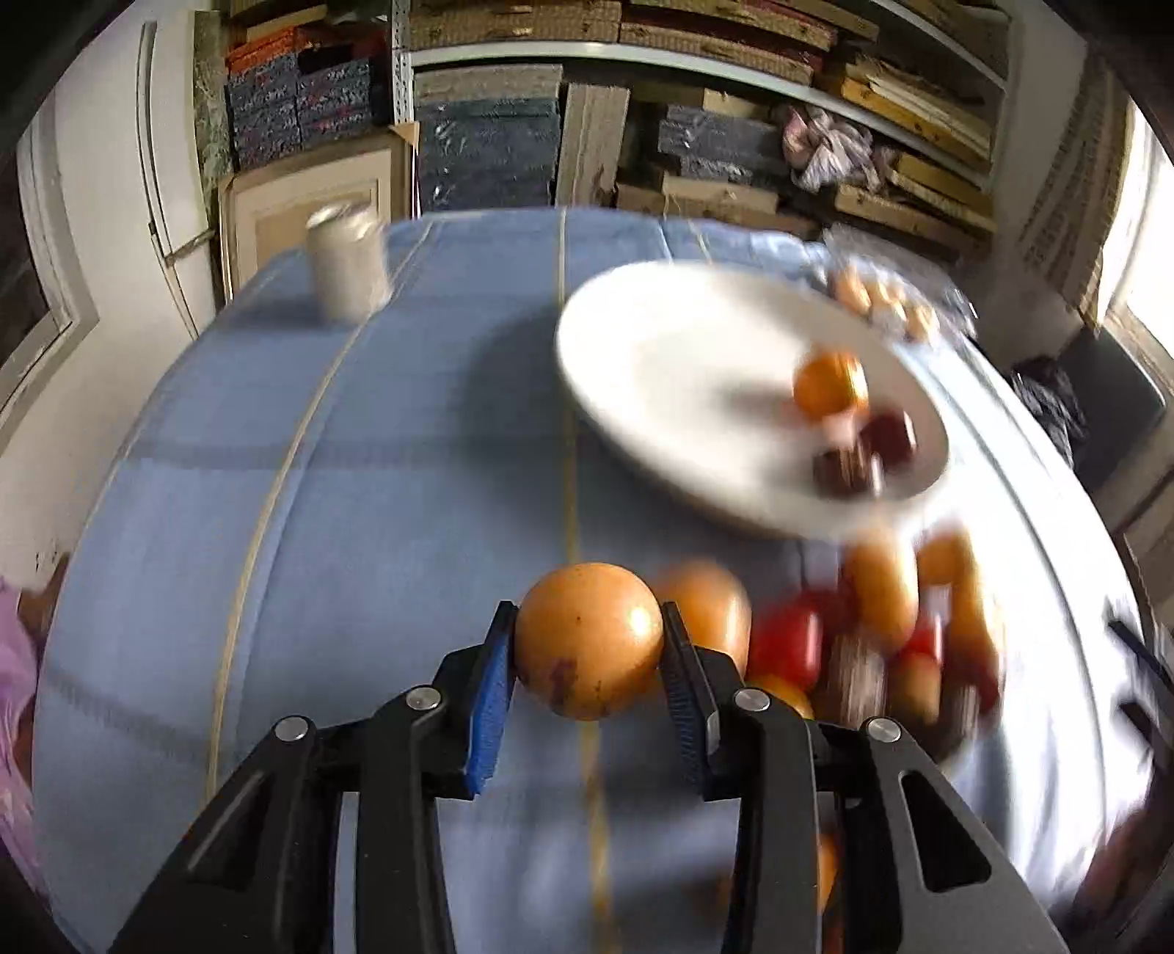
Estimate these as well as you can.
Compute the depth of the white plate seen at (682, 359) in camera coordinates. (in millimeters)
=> 282
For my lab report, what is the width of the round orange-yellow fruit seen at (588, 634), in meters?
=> 0.036
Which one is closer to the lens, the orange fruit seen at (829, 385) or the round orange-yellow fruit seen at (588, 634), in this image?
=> round orange-yellow fruit
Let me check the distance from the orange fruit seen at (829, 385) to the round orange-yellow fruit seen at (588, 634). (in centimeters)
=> 21.1
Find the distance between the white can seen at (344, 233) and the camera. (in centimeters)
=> 24.8
